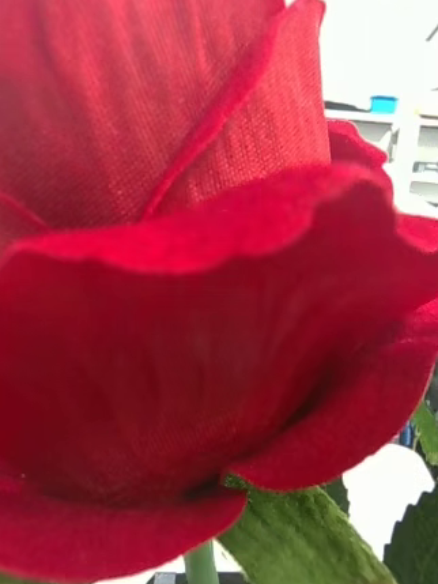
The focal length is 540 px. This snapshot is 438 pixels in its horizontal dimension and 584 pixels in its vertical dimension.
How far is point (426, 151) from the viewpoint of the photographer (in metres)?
5.527

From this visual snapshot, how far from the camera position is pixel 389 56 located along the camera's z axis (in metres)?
5.585

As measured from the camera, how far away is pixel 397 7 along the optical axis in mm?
4755

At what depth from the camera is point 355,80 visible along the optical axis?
5660 mm

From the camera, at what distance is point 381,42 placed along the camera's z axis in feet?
18.327

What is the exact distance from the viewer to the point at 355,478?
2.976 ft
